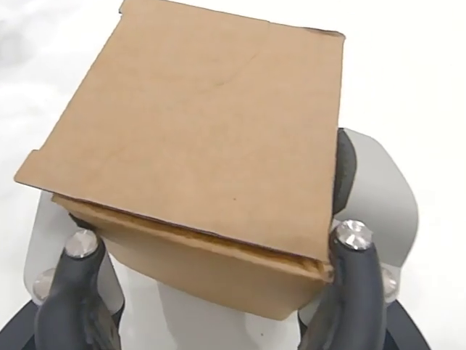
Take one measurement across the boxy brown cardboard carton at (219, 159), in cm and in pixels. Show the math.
Physical size ≈ 7.6 cm
Endpoints: (53, 128), (333, 181)
Size in the image = √((333 − 53)² + (181 − 128)²) = 285 px
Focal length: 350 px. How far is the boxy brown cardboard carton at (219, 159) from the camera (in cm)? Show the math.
Distance = focal length × physical size ÷ size in the image = 350 × 7.6 ÷ 285 = 9.3 cm
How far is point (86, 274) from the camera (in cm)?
8.1
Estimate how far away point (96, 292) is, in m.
0.08
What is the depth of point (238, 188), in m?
0.09
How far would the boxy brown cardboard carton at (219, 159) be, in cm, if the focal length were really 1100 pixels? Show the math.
Distance = focal length × physical size ÷ size in the image = 1100 × 7.6 ÷ 285 = 29.3 cm
